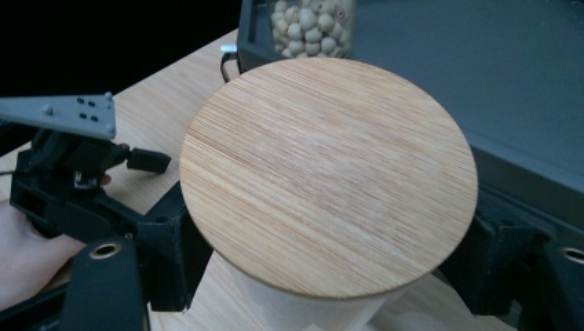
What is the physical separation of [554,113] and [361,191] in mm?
182

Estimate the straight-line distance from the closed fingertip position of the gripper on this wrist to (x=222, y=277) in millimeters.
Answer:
179

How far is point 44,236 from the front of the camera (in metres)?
0.236

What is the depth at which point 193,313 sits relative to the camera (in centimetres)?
23.5

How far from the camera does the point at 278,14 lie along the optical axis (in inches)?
8.12

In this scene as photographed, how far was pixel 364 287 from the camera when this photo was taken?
5.5 centimetres

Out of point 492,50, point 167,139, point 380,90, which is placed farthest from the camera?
point 167,139

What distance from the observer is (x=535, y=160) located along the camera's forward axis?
13.2 centimetres

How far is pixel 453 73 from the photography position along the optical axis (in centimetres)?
21.0

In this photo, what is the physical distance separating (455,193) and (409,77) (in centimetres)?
16.7

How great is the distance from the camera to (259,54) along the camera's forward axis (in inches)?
8.39

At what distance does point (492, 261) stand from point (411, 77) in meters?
0.171

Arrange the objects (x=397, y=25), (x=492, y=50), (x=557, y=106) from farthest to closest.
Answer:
(x=397, y=25) → (x=492, y=50) → (x=557, y=106)

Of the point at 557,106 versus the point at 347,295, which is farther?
the point at 557,106

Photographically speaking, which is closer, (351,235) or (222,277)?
(351,235)

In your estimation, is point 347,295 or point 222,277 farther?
point 222,277

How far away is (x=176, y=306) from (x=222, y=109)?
0.166 ft

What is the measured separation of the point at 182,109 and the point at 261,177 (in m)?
0.380

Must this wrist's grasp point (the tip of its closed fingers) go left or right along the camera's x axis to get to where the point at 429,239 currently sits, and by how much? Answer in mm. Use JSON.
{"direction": "right", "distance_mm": 19}

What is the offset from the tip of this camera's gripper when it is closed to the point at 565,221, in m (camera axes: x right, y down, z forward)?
(0.113, 0.018, 0.020)

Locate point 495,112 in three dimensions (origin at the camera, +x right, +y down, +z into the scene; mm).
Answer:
(124, -32, 181)

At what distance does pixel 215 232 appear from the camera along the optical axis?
0.060m

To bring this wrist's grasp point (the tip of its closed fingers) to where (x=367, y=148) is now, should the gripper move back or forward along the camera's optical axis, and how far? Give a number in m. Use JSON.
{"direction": "back", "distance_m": 0.040}

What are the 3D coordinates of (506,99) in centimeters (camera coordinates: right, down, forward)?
(13.5, -4.1, 18.7)

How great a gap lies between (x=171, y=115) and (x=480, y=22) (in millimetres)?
361

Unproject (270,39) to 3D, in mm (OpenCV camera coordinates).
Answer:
(-18, -109, 259)

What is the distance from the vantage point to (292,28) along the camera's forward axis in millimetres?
208
